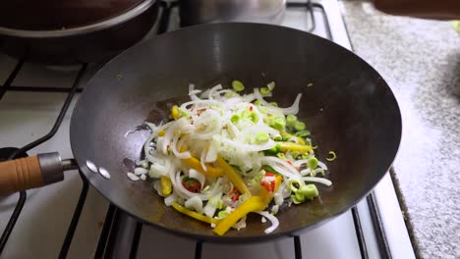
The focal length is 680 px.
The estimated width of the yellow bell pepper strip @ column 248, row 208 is 0.01 meters.
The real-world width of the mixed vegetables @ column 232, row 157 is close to 0.19 meters.
